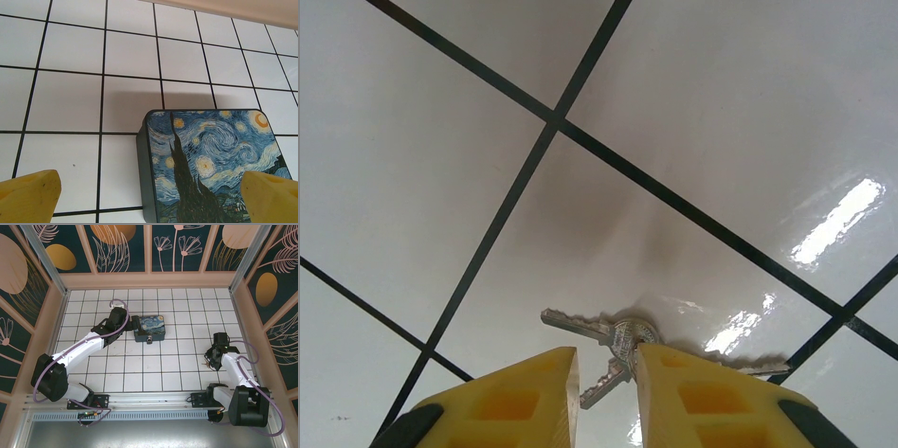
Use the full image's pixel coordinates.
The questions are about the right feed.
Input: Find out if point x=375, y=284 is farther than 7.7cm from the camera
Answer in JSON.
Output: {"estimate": true}
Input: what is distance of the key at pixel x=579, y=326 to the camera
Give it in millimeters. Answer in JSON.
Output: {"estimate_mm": 125}
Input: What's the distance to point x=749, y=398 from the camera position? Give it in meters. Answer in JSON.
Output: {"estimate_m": 0.06}
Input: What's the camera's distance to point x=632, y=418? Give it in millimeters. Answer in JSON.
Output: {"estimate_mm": 130}
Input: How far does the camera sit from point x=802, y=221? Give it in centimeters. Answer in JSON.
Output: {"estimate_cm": 10}
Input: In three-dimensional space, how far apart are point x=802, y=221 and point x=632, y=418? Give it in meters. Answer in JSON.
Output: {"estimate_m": 0.09}
